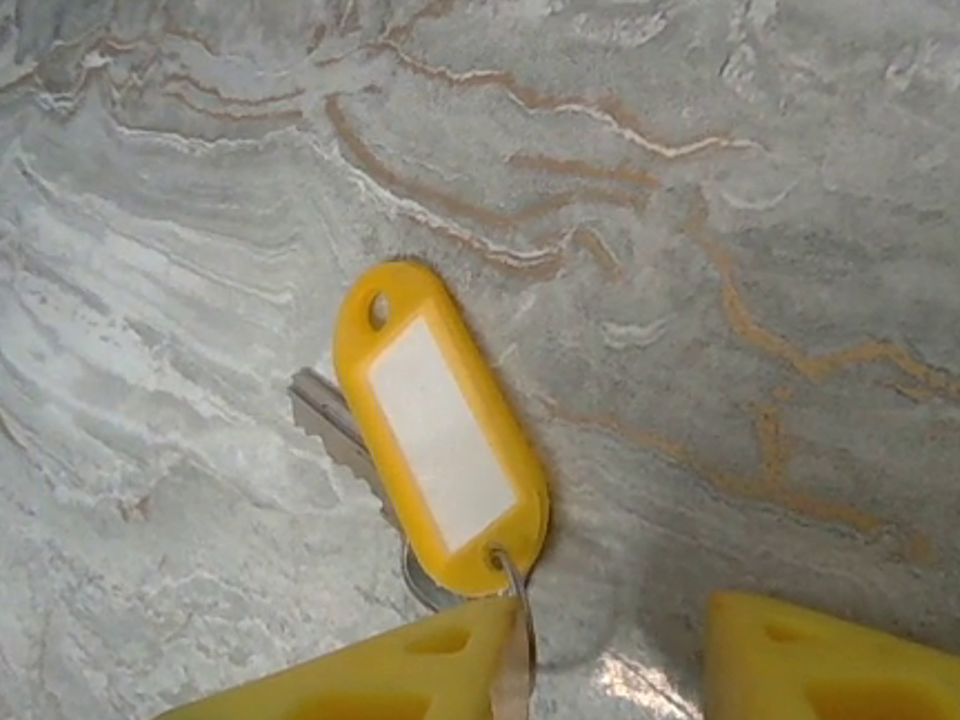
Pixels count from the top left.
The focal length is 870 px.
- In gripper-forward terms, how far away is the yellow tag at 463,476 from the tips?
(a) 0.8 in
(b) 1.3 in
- (a) 0.8 in
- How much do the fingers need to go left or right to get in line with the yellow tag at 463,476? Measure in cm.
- left: 1.9 cm
